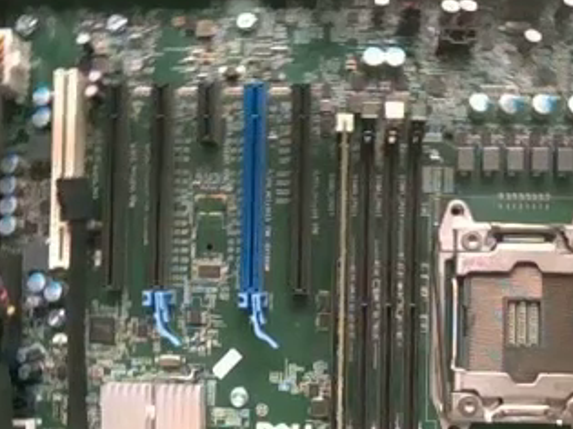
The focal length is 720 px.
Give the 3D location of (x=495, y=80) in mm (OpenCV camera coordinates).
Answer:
(90, -57, 314)

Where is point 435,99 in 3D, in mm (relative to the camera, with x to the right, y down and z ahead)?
(65, -50, 315)

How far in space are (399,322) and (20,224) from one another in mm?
173

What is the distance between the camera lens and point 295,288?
0.987ft

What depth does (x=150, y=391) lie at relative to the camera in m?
0.305

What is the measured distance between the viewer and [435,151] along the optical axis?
0.313 meters

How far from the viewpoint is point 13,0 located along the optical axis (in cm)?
33.1

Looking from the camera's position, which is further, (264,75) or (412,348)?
(264,75)

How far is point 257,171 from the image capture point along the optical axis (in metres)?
0.308

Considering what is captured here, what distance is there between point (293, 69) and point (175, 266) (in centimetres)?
10.1

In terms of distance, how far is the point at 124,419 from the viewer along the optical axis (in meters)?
0.302

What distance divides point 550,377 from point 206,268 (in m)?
0.153

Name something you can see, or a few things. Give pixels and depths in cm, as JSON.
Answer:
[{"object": "motherboard", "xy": [306, 279], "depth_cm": 30.3}, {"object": "empty processor socket", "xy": [524, 324], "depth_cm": 30.2}]

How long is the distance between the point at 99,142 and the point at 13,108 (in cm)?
4.3

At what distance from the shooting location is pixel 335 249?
311mm

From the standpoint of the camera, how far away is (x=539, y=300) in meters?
0.301
